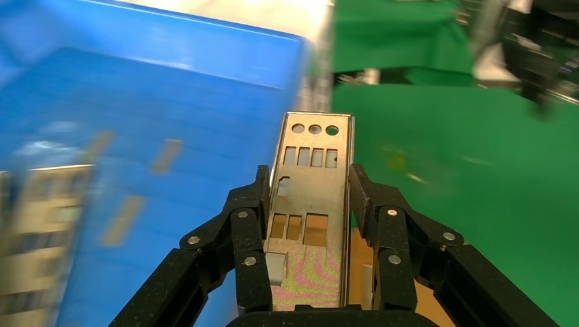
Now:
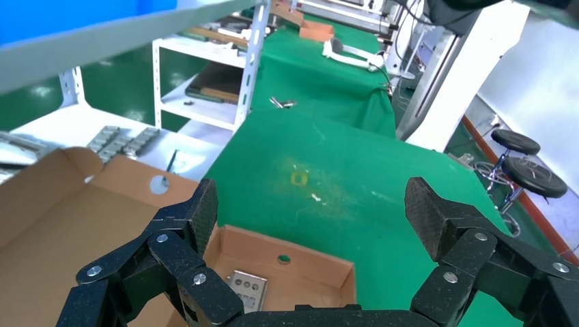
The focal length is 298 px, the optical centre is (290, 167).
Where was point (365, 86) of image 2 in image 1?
[431, 21]
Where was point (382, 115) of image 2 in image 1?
[455, 48]
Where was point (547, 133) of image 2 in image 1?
out of view
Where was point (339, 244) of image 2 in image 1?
[447, 219]
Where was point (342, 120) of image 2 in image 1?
[410, 63]
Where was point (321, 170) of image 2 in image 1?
[413, 148]
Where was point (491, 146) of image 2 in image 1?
out of view
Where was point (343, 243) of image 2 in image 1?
[450, 217]
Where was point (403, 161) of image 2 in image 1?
[493, 114]
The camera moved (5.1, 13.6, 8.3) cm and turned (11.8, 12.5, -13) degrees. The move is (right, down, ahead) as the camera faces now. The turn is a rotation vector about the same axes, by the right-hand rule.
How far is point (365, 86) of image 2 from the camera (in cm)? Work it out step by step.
Same point in image 1: (431, 21)
Lens distortion: small
Corrected for the turn = (431, 21) rotated by (-11.8, -12.5, 13) degrees = (370, 122)
Parallax in y = 122 − 86 = 36 px
Pixels from centre = 122 − 167 = -45 px
Depth = (focal length × move down − pixels from centre × move ahead) ÷ parallax = (298 × 13.6 − (-45) × 8.3) ÷ 36 = (4052.8 − (-373.5)) ÷ 36 = 4426.3 ÷ 36 = 123.0 cm
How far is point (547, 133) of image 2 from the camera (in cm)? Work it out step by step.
Same point in image 1: out of view, so can't triangulate
Depth by eye ≈ 225.2 cm
